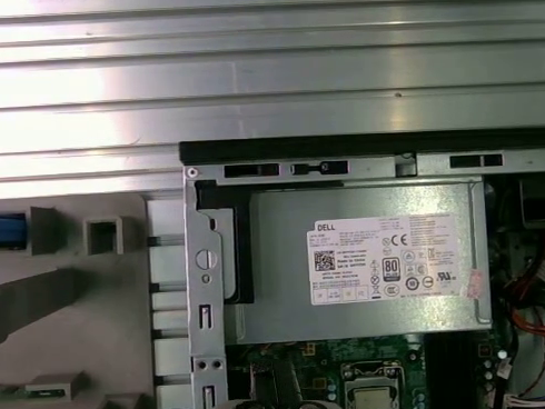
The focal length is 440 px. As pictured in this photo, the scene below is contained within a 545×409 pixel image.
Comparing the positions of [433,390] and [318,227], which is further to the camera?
[433,390]

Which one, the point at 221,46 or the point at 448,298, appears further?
the point at 221,46

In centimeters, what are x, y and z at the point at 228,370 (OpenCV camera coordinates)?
(-2.1, 7.9, 20.7)

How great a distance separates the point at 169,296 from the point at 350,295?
0.647 ft

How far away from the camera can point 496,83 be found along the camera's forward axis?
15.90 inches

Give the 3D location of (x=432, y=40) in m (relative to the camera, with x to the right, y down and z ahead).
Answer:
(0.143, -0.147, 0.401)

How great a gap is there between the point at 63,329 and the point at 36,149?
156 mm

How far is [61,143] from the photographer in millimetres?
370

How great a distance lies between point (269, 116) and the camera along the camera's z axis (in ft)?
1.266

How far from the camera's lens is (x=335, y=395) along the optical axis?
356 mm

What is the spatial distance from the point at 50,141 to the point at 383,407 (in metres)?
0.357

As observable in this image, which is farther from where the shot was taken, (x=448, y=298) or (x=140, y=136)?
(x=140, y=136)

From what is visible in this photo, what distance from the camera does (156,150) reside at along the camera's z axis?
37.7cm

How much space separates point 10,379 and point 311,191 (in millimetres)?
311

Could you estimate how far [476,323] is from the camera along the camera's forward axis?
0.230 meters

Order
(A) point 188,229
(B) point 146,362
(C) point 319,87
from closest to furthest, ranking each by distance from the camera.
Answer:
(A) point 188,229, (B) point 146,362, (C) point 319,87

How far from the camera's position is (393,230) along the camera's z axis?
0.747 ft

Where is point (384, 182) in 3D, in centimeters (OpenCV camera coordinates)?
(5.6, -1.1, 22.6)

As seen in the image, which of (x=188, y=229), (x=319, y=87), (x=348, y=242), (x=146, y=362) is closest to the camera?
(x=188, y=229)

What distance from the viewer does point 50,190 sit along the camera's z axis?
0.368 metres

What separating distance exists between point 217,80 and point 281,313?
0.236m

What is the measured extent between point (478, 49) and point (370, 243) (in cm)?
27.4

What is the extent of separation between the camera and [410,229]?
22.8 cm
